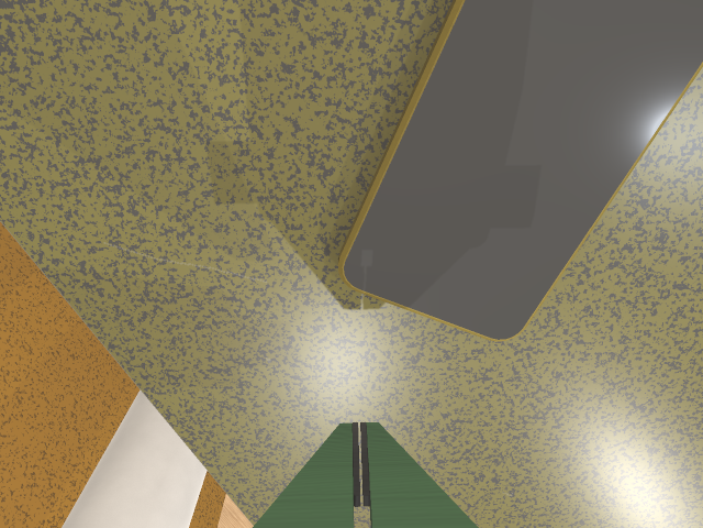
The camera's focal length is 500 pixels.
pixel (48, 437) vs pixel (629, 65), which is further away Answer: pixel (48, 437)
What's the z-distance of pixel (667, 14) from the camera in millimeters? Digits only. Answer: 136
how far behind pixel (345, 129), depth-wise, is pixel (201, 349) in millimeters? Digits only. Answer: 36
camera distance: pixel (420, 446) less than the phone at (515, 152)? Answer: No
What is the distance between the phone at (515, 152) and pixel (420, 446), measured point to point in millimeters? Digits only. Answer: 130
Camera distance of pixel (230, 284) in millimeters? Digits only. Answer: 181
